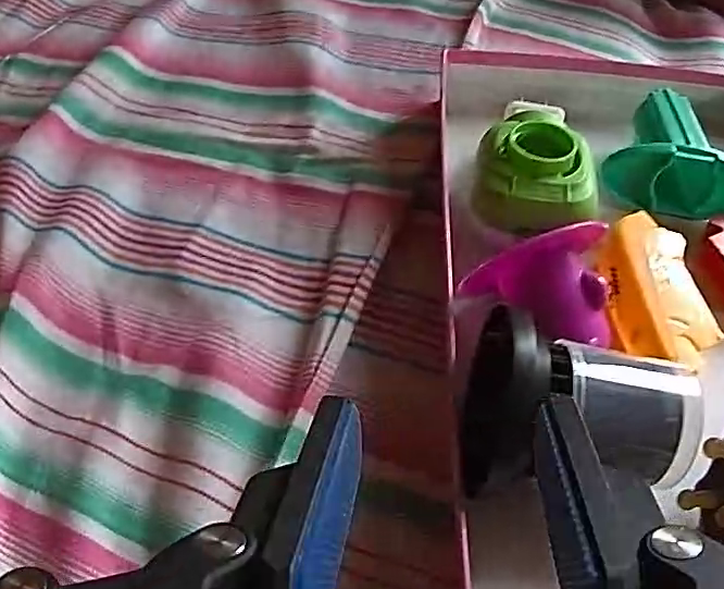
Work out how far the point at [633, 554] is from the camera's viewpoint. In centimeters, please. 7.5 centimeters
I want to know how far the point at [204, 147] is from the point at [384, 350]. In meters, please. 0.149 meters
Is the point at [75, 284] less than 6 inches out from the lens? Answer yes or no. no
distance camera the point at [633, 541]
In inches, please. 3.1 inches
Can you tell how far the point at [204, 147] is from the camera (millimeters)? 320 millimeters
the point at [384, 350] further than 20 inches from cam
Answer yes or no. no
